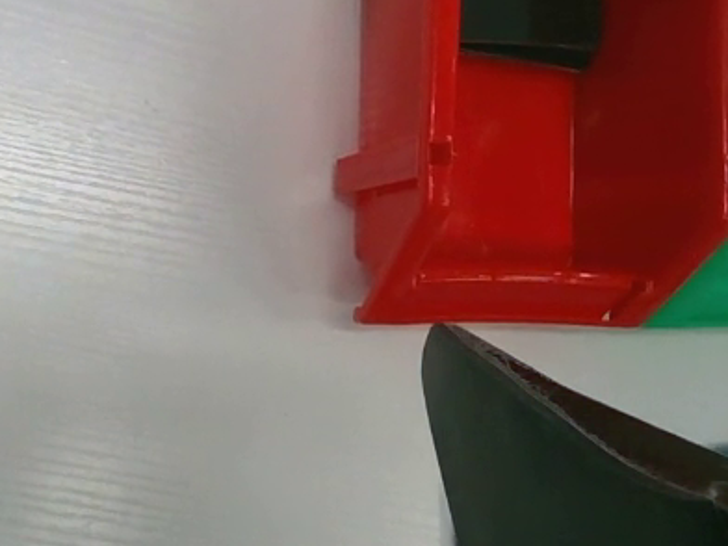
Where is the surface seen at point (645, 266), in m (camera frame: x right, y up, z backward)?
(0.103, 0.003, -0.325)

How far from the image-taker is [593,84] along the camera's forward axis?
0.353 metres

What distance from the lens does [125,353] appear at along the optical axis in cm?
28.6

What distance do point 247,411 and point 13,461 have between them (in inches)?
3.45

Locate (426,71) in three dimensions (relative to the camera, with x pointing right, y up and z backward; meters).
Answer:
(0.018, 0.062, -0.254)

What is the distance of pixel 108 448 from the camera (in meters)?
0.284

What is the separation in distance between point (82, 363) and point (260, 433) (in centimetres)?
7.3

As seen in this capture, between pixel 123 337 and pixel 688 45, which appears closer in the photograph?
pixel 123 337

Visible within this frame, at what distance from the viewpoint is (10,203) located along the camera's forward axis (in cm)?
26.8

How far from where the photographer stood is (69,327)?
0.911 feet

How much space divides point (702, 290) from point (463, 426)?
0.229 meters

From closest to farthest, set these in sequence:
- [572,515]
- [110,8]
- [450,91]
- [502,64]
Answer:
[572,515]
[450,91]
[110,8]
[502,64]

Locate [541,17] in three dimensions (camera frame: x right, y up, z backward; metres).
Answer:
(0.068, 0.101, -0.331)

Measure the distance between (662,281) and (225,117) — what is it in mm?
172

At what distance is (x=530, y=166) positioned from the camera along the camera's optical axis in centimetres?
35.4

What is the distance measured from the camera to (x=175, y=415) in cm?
29.4

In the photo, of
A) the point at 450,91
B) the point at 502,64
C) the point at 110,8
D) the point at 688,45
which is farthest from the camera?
the point at 502,64

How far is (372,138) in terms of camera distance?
30.4cm

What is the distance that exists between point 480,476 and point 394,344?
21.0cm

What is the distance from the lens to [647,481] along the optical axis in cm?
8.1

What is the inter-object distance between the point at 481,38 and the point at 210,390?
0.171 metres

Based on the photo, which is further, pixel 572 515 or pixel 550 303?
pixel 550 303

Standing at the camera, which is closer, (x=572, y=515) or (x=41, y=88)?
(x=572, y=515)
